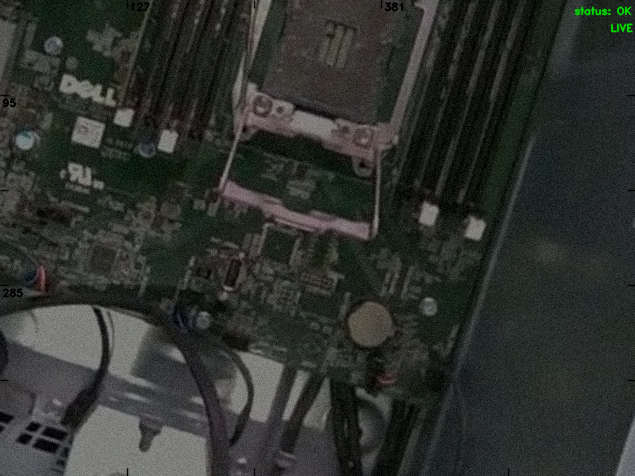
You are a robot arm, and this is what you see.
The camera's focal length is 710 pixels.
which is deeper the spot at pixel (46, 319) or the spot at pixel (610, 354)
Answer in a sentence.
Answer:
I'd go with the spot at pixel (46, 319).
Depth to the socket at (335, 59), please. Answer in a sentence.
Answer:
The camera is 30.8 cm from the socket at (335, 59).
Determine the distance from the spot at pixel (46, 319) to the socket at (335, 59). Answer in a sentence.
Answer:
My estimate is 18.1 cm.
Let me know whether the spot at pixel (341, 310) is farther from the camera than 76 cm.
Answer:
no
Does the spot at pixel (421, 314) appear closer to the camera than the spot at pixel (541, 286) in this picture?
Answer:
no
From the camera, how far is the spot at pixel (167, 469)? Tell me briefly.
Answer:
About 24.4 cm from the camera.
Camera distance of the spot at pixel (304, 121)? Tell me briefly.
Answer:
Close to 30.5 cm.
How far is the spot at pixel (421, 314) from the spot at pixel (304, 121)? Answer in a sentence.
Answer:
My estimate is 10.1 cm.
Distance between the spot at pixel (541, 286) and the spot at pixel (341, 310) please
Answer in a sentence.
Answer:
It's about 9.0 cm.
